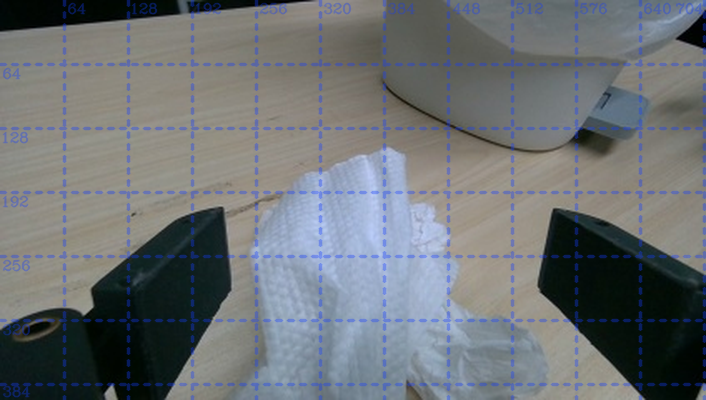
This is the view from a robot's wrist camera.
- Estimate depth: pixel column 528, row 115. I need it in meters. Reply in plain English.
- About 0.251 meters from the camera.
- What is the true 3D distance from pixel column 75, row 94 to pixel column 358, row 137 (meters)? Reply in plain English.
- ~0.228 meters
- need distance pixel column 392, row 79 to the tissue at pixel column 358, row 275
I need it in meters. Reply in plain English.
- About 0.225 meters.
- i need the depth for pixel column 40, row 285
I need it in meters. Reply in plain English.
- Around 0.165 meters.
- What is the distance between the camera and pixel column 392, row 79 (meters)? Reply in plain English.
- It's roughly 0.311 meters from the lens.
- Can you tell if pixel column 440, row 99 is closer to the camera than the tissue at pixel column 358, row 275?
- No.
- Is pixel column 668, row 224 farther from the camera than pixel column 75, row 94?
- No.
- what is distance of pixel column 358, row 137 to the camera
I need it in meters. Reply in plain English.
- It's roughly 0.270 meters from the lens.
